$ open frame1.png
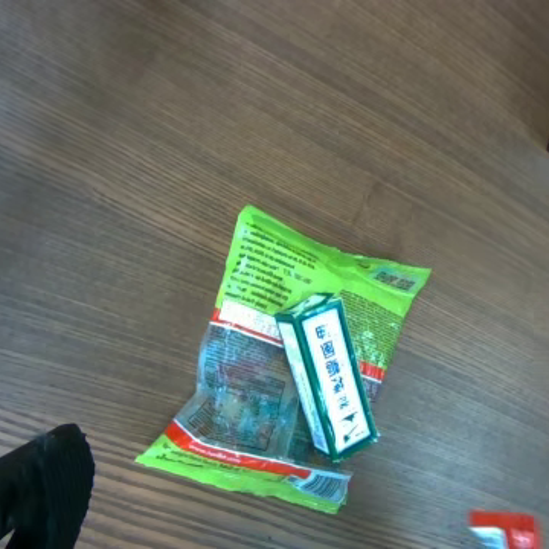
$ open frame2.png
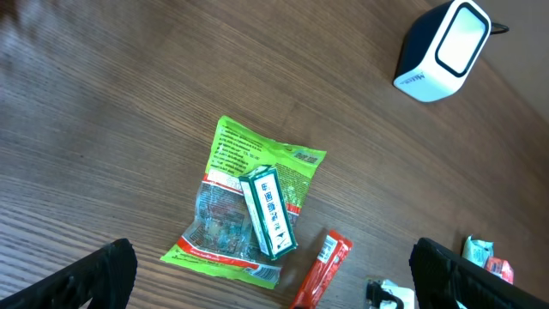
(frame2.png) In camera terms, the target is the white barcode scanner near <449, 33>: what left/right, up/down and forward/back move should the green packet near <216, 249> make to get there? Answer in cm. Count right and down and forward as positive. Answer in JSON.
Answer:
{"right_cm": 29.4, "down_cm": -25.9, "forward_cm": 9.0}
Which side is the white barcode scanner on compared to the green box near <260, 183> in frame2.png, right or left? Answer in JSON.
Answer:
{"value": "right"}
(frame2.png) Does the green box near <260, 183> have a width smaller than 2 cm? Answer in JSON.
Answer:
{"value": false}
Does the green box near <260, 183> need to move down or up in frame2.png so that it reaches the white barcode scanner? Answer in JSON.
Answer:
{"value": "up"}
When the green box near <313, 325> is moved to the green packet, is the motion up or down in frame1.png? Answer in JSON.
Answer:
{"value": "down"}
